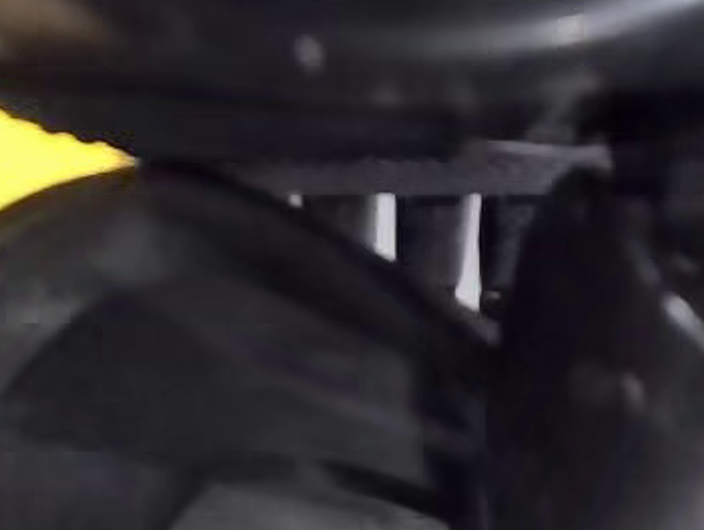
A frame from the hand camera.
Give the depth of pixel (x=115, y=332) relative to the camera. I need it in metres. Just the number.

0.092

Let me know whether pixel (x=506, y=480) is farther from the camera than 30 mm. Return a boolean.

True

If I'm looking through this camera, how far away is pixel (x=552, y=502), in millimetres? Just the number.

57

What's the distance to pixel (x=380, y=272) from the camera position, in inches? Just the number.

3.5

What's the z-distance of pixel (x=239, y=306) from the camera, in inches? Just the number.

3.6

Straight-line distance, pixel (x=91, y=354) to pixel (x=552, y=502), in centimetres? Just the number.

6.9

